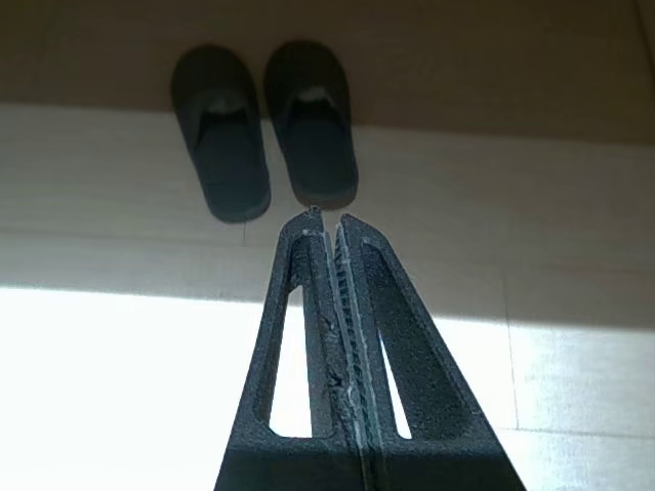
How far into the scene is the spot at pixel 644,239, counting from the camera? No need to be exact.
84 cm
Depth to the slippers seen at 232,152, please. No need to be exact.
82 cm
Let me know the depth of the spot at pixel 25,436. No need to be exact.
66 cm
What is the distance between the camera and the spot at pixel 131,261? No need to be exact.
76 cm
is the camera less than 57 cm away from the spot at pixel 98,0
No
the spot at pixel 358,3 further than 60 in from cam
No
